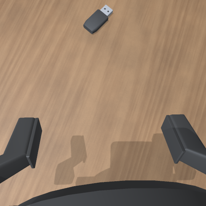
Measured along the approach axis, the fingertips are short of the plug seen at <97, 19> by 160 mm.
